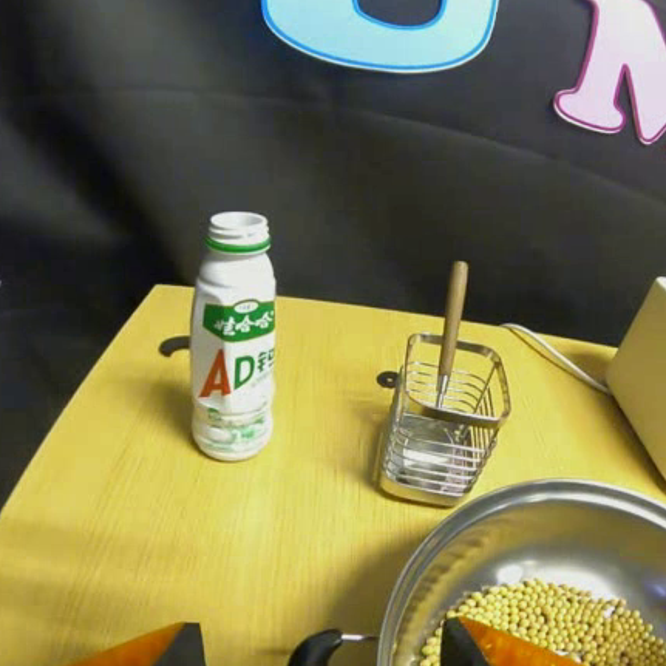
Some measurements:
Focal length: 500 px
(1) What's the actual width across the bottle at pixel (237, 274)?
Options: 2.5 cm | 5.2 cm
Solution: 5.2 cm
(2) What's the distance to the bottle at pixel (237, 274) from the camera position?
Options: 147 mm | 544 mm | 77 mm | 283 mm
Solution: 283 mm
